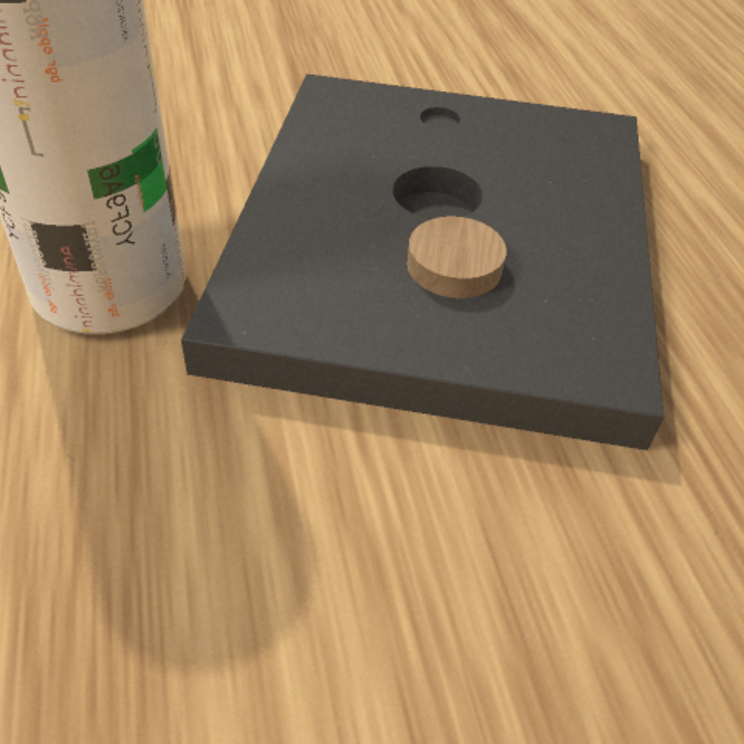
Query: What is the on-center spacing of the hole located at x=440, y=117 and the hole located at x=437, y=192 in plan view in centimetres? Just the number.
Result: 5.3
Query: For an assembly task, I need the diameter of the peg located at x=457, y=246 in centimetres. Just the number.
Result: 3.2
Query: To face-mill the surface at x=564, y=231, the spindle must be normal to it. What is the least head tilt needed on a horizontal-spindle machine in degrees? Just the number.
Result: 90
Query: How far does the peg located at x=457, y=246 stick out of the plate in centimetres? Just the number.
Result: 0.9
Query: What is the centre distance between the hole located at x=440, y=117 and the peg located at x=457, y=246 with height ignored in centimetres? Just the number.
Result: 9.6
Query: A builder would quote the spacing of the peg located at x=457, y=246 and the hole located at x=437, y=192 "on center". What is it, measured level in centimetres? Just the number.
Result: 4.3
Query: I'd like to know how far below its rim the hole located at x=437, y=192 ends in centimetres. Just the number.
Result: 1.2
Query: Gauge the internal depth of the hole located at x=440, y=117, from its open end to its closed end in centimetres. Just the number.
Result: 0.4
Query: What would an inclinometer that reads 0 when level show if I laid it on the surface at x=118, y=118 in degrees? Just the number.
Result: 90
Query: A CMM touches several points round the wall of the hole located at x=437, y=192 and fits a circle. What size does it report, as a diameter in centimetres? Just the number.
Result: 3.4
